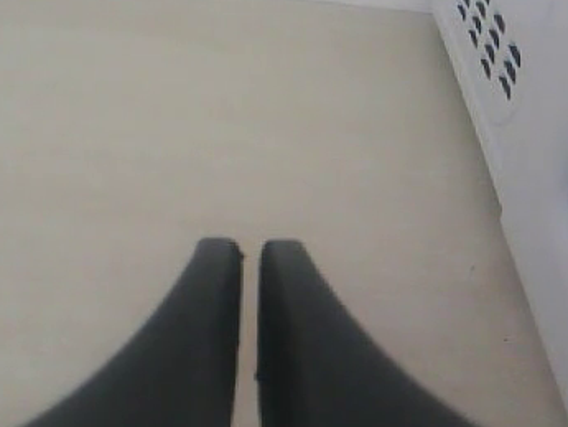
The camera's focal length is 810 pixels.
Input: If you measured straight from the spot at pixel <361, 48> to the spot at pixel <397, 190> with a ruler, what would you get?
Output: approx. 175 millimeters
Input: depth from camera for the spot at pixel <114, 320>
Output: approx. 371 millimeters
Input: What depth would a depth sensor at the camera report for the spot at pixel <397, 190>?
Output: approx. 471 millimeters
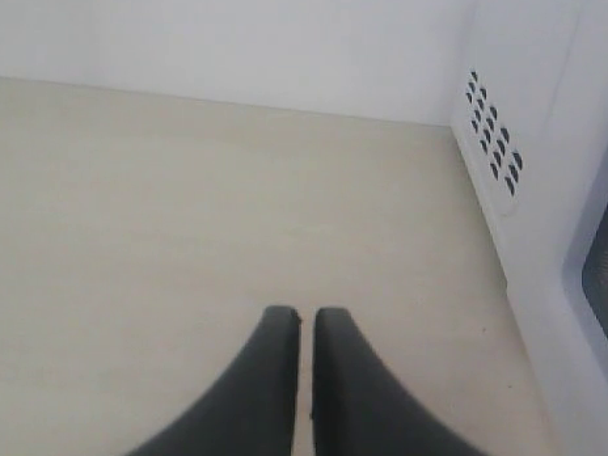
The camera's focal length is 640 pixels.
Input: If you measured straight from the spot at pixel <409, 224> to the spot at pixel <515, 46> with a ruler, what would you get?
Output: approx. 155 millimeters
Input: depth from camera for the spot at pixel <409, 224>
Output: approx. 513 millimeters
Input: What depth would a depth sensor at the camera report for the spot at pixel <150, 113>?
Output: approx. 644 millimeters
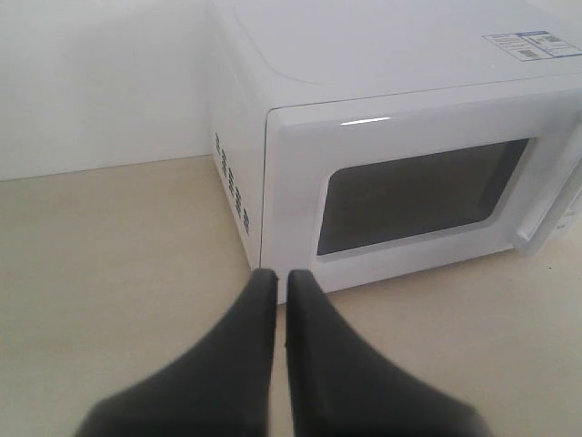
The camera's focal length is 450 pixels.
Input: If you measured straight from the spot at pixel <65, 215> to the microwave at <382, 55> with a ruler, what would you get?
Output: approx. 460 millimeters
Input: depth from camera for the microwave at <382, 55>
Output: approx. 430 millimeters
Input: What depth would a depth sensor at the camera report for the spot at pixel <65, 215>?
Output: approx. 612 millimeters
